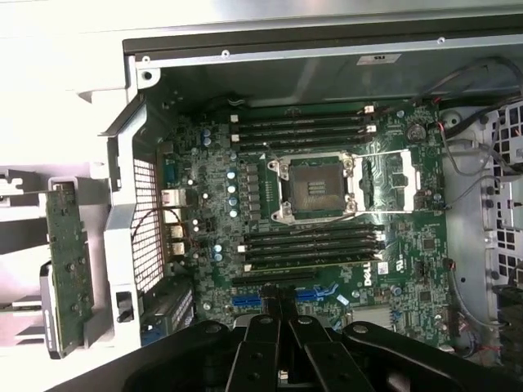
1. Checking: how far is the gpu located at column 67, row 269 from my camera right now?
12.0 inches.
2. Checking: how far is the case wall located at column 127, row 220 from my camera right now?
8.1 inches.
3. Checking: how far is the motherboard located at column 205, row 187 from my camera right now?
13.7 inches.
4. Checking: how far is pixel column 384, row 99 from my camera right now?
13.6 inches.
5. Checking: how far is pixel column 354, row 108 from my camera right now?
13.7 inches.
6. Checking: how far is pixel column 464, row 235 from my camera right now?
14.5 inches.
